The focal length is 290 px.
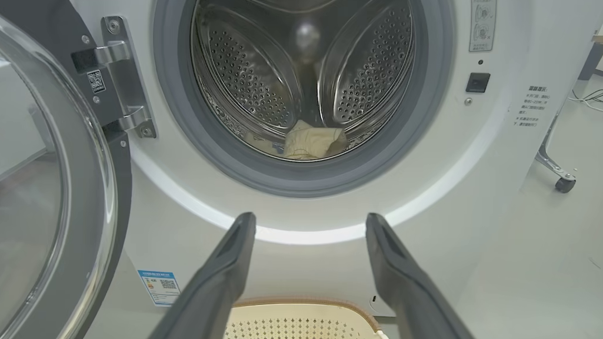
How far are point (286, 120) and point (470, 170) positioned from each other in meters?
0.241

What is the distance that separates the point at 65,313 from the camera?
21.1 cm

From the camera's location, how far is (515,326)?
0.539 meters

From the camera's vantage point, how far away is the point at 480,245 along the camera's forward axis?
0.421 m

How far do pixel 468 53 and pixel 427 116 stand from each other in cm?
7.6

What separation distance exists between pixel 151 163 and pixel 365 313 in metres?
0.371

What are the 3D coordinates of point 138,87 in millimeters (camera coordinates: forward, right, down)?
(332, -186, -94)

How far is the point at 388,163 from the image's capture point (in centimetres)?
37.1

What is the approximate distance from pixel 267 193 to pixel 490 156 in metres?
0.292

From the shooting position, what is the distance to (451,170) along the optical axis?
0.366m

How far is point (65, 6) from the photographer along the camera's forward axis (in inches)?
9.57

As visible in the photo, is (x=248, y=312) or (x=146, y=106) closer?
(x=146, y=106)

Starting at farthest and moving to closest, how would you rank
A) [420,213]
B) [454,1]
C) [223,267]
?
[420,213] > [454,1] > [223,267]

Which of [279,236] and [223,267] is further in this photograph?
[279,236]

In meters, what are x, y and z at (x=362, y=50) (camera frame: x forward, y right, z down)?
(0.317, 0.067, -0.131)

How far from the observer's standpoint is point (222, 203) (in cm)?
42.4

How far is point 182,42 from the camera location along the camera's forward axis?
31.4 cm
